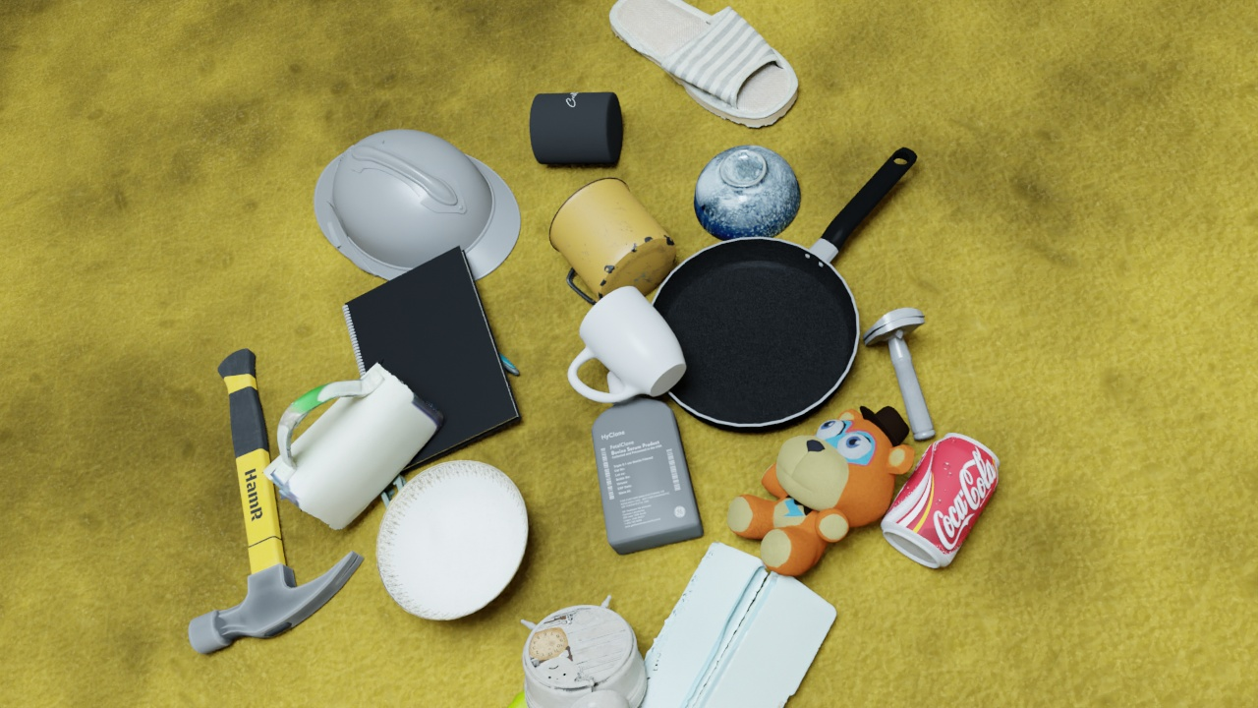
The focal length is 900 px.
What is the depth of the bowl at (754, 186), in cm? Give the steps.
Edges: (694, 193), (801, 194)
Physical span parallel to the image plane: about 11.3 cm
Apparent span = sqrt((801 - 694)^2 + (194 - 193)^2) = 107 px
Depth = focal length * physical span / apparent span = 900 * 11.3 / 107 = 95.0 cm
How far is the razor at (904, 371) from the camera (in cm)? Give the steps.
Edges: (904, 307), (918, 441)
Physical span parallel to the image plane: about 12.3 cm
Apparent span = sqrt((918 - 904)^2 + (441 - 307)^2) = 135 px
Depth = focal length * physical span / apparent span = 900 * 12.3 / 135 = 82.0 cm
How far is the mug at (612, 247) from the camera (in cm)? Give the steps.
Edges: (567, 198), (648, 294)
Physical span parallel to the image plane: about 12.9 cm
Apparent span = sqrt((648 - 567)^2 + (294 - 198)^2) = 126 px
Depth = focal length * physical span / apparent span = 900 * 12.9 / 126 = 92.1 cm
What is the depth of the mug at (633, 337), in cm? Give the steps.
Edges: (568, 367), (685, 366)
Physical span parallel to the image plane: about 11.0 cm
Apparent span = sqrt((685 - 568)^2 + (367 - 366)^2) = 117 px
Depth = focal length * physical span / apparent span = 900 * 11.0 / 117 = 84.6 cm
